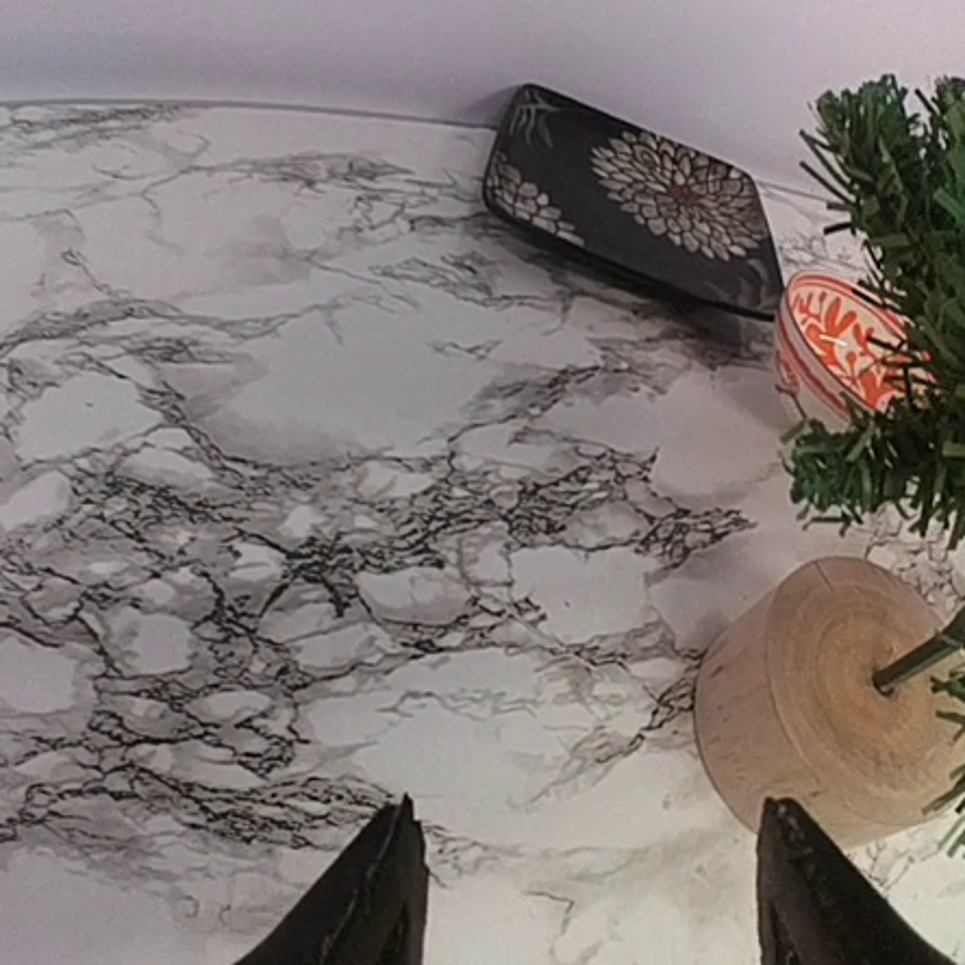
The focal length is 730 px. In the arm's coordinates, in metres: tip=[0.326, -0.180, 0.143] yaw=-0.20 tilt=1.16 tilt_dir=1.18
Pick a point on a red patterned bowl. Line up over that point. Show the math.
Red patterned bowl: at (837, 340)
Spot straight below the gripper: (417, 902)
Gap right in the image ≈ 0.209 m
Gap up in the image ≈ 0.305 m
Image right, in the arm's axes = (cos(yaw), sin(yaw)) = (cos(-0.20), sin(-0.20)) = (0.980, -0.199)
Image up, in the arm's axes = (-sin(yaw), cos(yaw)) = (0.199, 0.980)
Move = gap right × image right + gap up × image up = 0.209 × (0.980, -0.199) + 0.305 × (0.199, 0.980) = (0.266, 0.257) m
New position = tip + move = (0.326, -0.180) + (0.266, 0.257) = (0.592, 0.077) m
Length of the move = √(0.266² + 0.257²) = 0.370 m
Already lined up (within 0.02 m)? 0.370 ≥ 0.02, so no
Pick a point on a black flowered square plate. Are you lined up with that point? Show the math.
Black flowered square plate: at (672, 216)
Spot straight below the gripper: (417, 902)
Gap right in the image ≈ 0.115 m
Gap up in the image ≈ 0.407 m
Image right, in the arm's axes = (cos(yaw), sin(yaw)) = (cos(-0.20), sin(-0.20)) = (0.980, -0.199)
Image up, in the arm's axes = (-sin(yaw), cos(yaw)) = (0.199, 0.980)
Move = gap right × image right + gap up × image up = 0.115 × (0.980, -0.199) + 0.407 × (0.199, 0.980) = (0.194, 0.376) m
New position = tip + move = (0.326, -0.180) + (0.194, 0.376) = (0.520, 0.196) m
Length of the move = √(0.194² + 0.376²) = 0.423 m
Lined up (within 0.02 m)? 0.423 ≥ 0.02, so no
